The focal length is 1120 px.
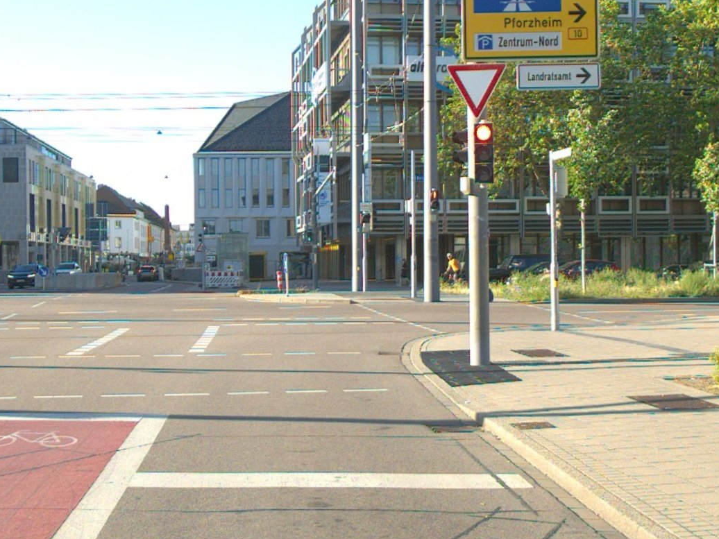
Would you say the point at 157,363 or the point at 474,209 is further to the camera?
the point at 474,209

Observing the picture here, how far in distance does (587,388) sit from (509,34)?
541 centimetres

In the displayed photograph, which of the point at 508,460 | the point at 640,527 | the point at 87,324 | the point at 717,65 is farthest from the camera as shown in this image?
the point at 717,65

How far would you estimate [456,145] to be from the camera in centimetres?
6434

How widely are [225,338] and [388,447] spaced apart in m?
12.5

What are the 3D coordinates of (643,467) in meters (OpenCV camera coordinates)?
(1.95, 1.30, 7.79)

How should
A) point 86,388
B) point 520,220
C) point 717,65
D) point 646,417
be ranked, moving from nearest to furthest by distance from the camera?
point 646,417 < point 86,388 < point 717,65 < point 520,220

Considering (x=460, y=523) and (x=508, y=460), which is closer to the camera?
(x=460, y=523)

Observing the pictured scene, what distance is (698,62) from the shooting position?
68.0 metres

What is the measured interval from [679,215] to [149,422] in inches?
2644

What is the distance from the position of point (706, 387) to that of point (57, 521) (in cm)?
817

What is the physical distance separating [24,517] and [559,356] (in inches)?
457

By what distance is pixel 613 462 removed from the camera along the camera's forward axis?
7.99 meters

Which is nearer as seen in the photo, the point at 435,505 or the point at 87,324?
the point at 435,505

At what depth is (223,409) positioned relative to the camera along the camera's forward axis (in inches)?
443

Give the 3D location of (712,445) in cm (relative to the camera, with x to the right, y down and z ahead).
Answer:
(267, 127, 857)

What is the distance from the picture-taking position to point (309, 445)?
30.2 ft

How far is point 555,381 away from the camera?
13.3 metres

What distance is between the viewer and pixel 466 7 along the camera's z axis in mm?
15654

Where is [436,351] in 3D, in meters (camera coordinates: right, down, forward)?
(1.24, 1.26, 18.22)

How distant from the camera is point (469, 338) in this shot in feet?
69.4

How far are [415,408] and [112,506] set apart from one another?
17.1ft

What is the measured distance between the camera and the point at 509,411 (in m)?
11.1
